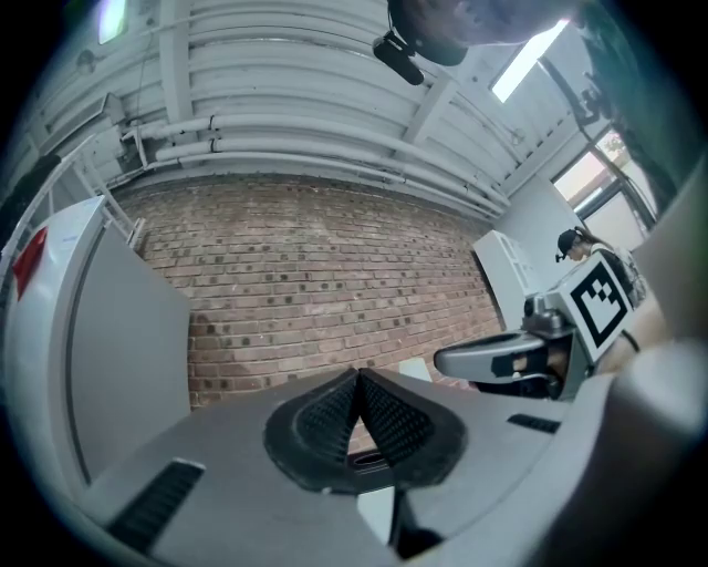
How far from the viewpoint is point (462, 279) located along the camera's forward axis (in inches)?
48.59

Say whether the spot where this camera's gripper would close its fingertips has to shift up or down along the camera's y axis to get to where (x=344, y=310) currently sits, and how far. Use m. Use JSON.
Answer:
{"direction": "down", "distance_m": 0.076}

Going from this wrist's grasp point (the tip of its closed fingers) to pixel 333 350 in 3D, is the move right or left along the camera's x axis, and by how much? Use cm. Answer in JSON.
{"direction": "left", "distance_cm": 11.1}

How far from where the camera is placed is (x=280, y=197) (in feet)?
3.203

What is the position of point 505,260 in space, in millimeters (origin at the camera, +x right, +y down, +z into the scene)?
(1269, -203, 1137)

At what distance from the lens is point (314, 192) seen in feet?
3.590

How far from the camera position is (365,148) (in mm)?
1192

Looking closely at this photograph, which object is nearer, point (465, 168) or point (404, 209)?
point (404, 209)

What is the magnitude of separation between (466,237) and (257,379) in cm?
207.8

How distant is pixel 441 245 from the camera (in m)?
1.325

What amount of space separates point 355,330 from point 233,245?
2.546 ft

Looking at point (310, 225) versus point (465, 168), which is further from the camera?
point (465, 168)

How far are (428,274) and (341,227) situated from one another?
2.219ft

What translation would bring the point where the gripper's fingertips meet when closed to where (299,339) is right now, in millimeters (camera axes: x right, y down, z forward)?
(-258, 188, 581)

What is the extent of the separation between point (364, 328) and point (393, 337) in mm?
166

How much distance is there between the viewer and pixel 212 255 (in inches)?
27.38

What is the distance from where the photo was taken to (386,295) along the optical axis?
3.042 feet

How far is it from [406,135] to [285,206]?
1.318m

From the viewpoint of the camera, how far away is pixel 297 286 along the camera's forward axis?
78.5cm

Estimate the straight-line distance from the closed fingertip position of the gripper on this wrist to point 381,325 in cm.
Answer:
75.9

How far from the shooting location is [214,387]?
48.8cm

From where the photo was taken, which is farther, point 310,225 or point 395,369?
point 310,225

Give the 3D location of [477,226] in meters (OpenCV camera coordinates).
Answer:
(1.594, -0.766, 1.847)

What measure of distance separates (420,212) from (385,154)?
2.048 ft

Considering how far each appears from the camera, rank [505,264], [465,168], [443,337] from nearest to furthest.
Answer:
[443,337]
[505,264]
[465,168]

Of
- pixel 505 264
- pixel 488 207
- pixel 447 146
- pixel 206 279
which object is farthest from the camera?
pixel 488 207

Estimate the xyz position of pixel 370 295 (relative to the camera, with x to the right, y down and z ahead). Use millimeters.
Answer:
(74, 57, 893)
